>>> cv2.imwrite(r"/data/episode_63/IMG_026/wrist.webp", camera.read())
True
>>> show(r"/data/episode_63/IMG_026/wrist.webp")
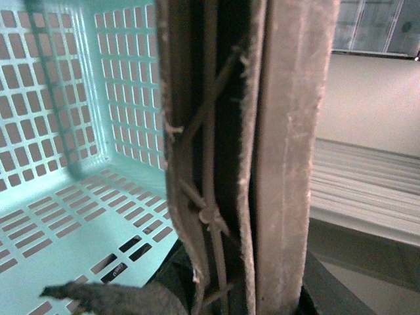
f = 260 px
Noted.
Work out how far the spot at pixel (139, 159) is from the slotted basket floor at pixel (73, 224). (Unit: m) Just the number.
0.111
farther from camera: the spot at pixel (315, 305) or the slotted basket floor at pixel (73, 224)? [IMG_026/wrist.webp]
slotted basket floor at pixel (73, 224)
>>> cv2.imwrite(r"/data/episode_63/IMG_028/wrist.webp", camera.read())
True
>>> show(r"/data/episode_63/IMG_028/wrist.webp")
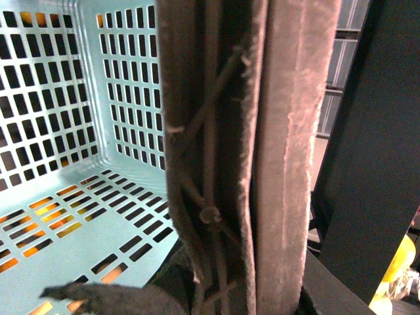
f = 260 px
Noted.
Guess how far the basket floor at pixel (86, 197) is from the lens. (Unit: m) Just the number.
0.319
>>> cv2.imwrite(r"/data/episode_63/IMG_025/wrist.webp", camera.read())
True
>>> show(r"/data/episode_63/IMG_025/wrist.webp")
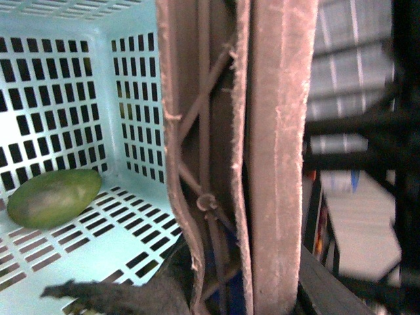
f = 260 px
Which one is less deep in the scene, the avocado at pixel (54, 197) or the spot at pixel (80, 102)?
avocado at pixel (54, 197)
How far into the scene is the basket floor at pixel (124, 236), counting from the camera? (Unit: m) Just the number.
0.283
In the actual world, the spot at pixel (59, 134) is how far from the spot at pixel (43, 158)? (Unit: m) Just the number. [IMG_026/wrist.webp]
0.034
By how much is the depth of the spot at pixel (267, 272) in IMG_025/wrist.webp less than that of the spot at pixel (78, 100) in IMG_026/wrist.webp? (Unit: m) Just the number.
0.247
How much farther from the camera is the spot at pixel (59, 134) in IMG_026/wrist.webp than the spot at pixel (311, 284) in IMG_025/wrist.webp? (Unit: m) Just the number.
0.246
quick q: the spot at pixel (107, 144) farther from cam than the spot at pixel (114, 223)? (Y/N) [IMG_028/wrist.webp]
Y
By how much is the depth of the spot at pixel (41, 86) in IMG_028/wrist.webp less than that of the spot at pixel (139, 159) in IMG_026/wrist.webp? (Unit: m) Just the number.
0.058
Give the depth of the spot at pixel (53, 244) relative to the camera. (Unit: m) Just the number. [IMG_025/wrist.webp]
0.267
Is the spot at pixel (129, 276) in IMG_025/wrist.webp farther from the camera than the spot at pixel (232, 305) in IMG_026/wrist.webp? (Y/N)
Y
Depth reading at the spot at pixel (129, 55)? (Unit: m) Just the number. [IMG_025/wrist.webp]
0.302
